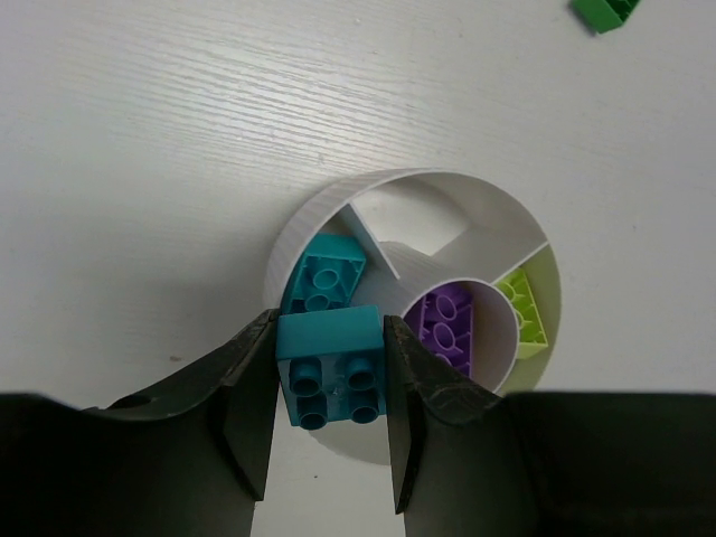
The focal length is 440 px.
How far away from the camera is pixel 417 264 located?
202 mm

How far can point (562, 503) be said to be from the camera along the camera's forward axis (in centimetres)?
3.2

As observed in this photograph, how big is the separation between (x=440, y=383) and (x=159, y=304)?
0.727 ft

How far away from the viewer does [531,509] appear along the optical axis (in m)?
0.036

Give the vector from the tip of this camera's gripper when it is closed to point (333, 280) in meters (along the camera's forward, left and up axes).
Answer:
(0.069, 0.002, 0.013)

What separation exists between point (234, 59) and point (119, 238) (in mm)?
121

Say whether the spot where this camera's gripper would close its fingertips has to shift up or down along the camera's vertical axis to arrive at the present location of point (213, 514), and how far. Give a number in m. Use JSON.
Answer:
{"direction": "down", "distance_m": 0.025}

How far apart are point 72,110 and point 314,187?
13.7 cm

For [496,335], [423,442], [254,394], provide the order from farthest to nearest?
[496,335], [254,394], [423,442]

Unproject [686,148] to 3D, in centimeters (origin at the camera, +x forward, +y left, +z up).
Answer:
(34.3, -26.6, 9.8)

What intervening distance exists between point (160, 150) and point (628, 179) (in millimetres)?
333

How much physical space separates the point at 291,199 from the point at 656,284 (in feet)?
1.028

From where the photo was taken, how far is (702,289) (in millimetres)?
380

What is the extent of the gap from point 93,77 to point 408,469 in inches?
9.90

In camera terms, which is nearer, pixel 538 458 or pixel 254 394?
pixel 538 458

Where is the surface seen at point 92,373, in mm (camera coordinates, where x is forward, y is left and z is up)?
(262, 155, -60)

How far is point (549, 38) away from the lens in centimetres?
29.3

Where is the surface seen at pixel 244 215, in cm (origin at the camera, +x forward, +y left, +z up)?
(26.6, 6.4, 3.5)

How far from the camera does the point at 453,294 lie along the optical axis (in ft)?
0.696

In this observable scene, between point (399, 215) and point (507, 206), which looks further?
point (399, 215)

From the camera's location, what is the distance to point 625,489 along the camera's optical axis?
0.030 metres

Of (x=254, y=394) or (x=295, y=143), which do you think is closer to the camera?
(x=254, y=394)

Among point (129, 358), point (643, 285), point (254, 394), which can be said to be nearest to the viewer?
point (254, 394)

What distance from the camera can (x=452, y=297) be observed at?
21.2cm

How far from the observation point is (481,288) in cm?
19.0

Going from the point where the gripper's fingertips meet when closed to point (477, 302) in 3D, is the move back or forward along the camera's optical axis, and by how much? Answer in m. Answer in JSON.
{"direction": "forward", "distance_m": 0.058}

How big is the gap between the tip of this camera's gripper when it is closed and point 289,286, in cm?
7.0
